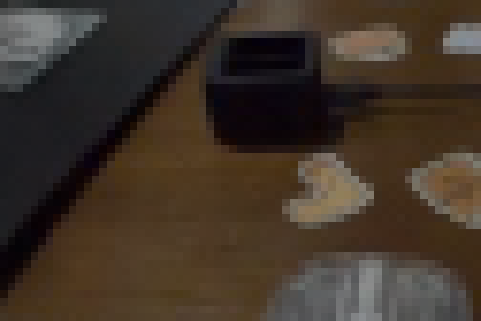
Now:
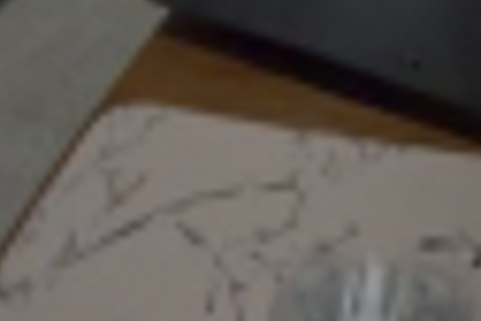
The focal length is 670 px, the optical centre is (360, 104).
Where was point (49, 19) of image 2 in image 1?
out of view
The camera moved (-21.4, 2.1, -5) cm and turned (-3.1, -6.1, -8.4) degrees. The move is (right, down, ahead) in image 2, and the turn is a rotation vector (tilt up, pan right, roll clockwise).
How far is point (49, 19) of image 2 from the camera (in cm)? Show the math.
Match in image 1: out of view, so can't triangulate
Depth ≈ 171.3 cm
